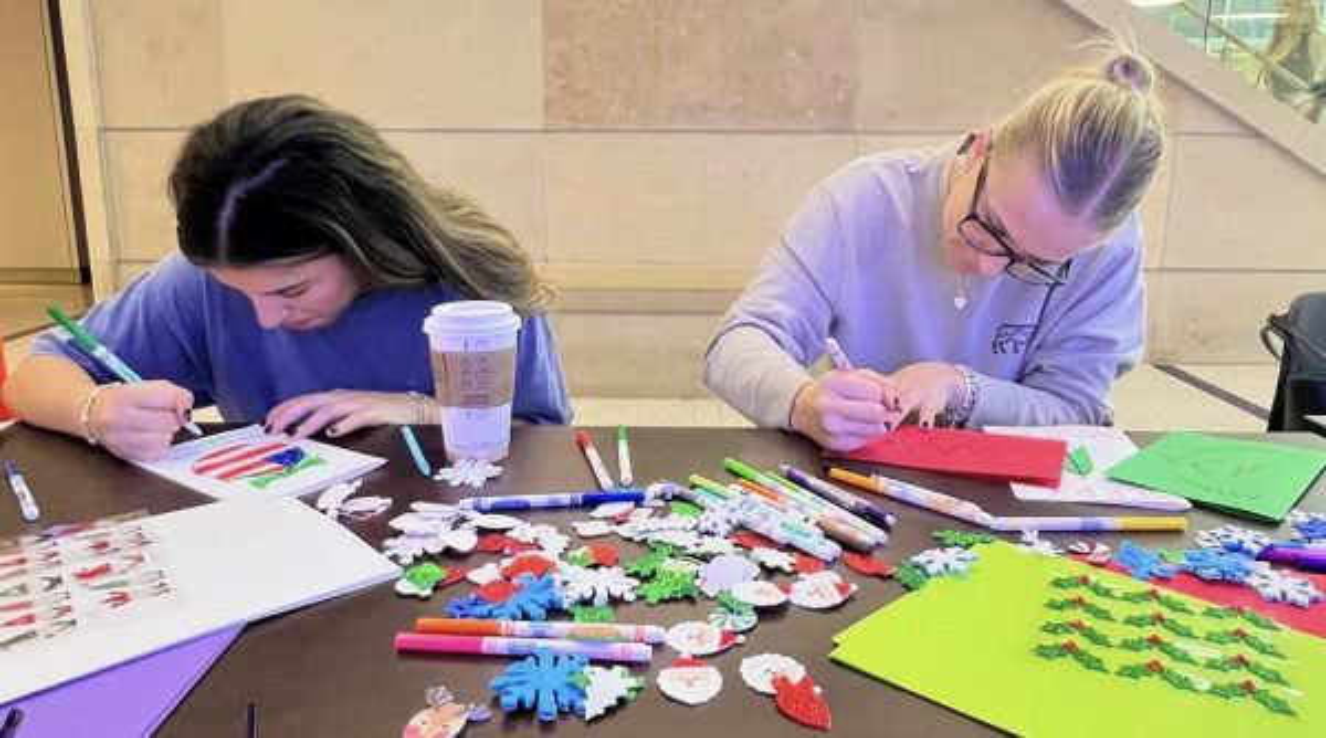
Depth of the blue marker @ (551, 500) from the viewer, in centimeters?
approx. 103.4 centimeters
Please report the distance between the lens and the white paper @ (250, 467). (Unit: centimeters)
approx. 111.5 centimeters
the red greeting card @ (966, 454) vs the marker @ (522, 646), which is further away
the red greeting card
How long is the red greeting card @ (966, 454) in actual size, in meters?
approx. 0.191 meters
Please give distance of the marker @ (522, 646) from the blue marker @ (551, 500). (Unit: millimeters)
approx. 209 millimeters
